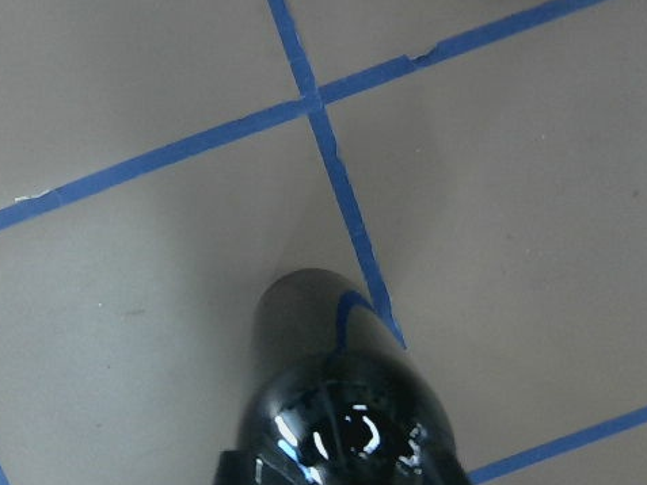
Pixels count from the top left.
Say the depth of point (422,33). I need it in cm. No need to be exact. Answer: That's 33 centimeters.
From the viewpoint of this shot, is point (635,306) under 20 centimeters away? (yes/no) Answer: No.
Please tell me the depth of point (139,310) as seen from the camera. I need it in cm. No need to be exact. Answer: About 34 centimeters from the camera.
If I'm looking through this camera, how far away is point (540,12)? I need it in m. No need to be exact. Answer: I'd estimate 0.34 meters.
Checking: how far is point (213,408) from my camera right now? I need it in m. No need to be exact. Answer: Close to 0.35 meters.
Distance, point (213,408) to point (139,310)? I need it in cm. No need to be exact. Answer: About 7 centimeters.
